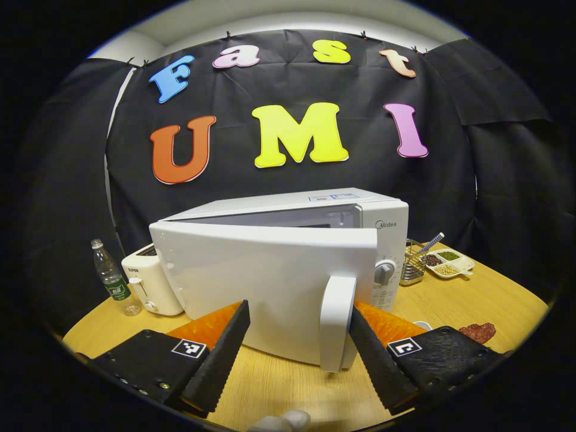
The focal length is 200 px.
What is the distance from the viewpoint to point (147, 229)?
70.2 cm

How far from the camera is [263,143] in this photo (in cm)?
69.6

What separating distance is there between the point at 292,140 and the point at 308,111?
16.6 centimetres

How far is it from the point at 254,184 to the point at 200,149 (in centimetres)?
29.2

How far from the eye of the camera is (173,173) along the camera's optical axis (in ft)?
2.235

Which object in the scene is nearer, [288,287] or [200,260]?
[288,287]

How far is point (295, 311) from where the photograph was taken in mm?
160

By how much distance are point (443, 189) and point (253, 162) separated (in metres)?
0.868

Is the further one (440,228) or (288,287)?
(440,228)

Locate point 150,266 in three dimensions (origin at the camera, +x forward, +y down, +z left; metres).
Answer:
(0.308, 0.114, 0.284)

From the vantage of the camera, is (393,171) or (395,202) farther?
(393,171)

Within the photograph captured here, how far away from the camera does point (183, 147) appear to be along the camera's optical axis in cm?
67.4

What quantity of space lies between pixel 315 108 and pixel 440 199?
733 mm

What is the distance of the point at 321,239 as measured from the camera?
137 mm

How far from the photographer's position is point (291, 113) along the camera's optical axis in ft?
2.233

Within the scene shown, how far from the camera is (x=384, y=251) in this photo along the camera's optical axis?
252 mm

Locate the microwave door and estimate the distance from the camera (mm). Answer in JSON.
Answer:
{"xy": [271, 288], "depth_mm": 162}

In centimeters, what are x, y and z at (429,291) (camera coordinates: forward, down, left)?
(32.6, 20.3, -32.9)
